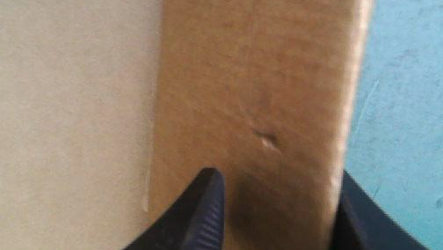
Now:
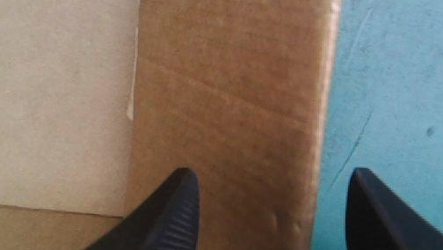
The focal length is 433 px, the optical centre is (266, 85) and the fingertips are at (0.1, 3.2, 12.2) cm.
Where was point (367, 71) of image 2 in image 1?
[375, 143]
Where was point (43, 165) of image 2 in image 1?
[49, 246]
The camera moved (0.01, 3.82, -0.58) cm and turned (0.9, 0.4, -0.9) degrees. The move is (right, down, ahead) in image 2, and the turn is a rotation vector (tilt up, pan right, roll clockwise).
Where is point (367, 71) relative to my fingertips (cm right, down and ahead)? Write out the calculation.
Same point in image 1: (375, 143)
Lens distortion: small
With the camera's turn undone = (375, 143) rotated by (-0.9, -0.4, 0.9) degrees = (371, 152)
Disparity in y = 152 - 71 = 81 px
Pixels from centre = 152 - 85 = 67 px
Depth = (focal length * move down - pixels from centre * move ahead) / disparity = (433 * 3.82 - 67 * (-0.58)) / 81 = (1654.06 - (-38.86)) / 81 = 1692.92 / 81 = 20.9 cm
Right of the camera = (x - centre x) * depth / focal length = (367 - 266) * 20.9 / 433 = 4.9 cm
Down from the camera = (y - centre y) * depth / focal length = (71 - 85) * 20.9 / 433 = -0.7 cm
From the fingertips = (right, down, depth) - fingertips = (4.9, -0.7, 20.9) - (0.1, 3.2, 12.2) = (4.8, -3.9, 8.7) cm
Between the fingers? no
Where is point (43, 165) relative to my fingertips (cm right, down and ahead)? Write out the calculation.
Same point in image 1: (49, 246)
Lens distortion: small
With the camera's turn undone = (49, 246) rotated by (-0.9, -0.4, 0.9) degrees = (41, 251)
Disparity in y = 251 - 165 = 86 px
Pixels from centre = 251 - 85 = 166 px
Depth = (focal length * move down - pixels from centre * move ahead) / disparity = (433 * 3.82 - 166 * (-0.58)) / 86 = (1654.06 - (-96.28)) / 86 = 1750.34 / 86 = 20.4 cm
Right of the camera ≈ -10.4 cm
Down from the camera ≈ 3.7 cm
From the fingertips = (right, down, depth) - fingertips = (-10.4, 3.7, 20.4) - (0.1, 3.2, 12.2) = (-10.5, 0.5, 8.2) cm
Between the fingers? no
